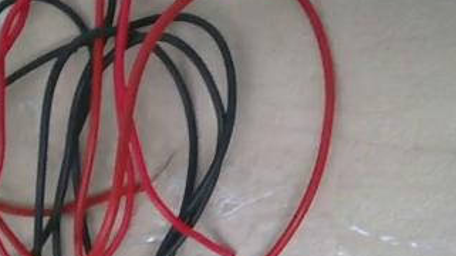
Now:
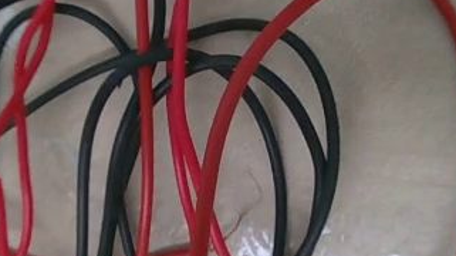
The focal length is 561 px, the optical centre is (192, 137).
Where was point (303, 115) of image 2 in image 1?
[210, 82]
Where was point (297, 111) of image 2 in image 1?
[207, 78]
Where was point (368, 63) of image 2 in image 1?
[262, 41]
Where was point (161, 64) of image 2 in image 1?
[110, 39]
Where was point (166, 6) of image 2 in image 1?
out of view
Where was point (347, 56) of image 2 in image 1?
[247, 35]
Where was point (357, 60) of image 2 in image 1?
[254, 39]
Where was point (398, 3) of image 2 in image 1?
out of view
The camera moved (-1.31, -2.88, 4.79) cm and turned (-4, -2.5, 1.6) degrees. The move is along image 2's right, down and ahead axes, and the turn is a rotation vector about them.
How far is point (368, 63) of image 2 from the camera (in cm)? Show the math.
Match in image 1: (262, 41)
Lens distortion: small
Without the rotation = (262, 41) rotated by (4, 2.5, -1.6) degrees = (285, -3)
Disparity in x = 285 - 368 = -83 px
Pixels from centre = 285 - 192 = 93 px
Depth = (focal length * move right - pixels from centre * move ahead) / disparity = (561 * (-1.31) - 93 * 4.79) / (-83) = (-734.91 - 445.47) / (-83) = -1180.38 / (-83) = 14.2 cm
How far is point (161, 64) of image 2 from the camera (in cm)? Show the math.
Match in image 1: (110, 39)
Lens distortion: small
Without the rotation = (110, 39) rotated by (4, 2.5, -1.6) degrees = (131, 1)
Disparity in y = 1 - 64 = -63 px
Pixels from centre = 1 - 137 = -136 px
Depth = (focal length * move down - pixels from centre * move ahead) / disparity = (561 * (-2.88) - (-136) * 4.79) / (-63) = (-1615.68 - (-651.44)) / (-63) = -964.24 / (-63) = 15.3 cm
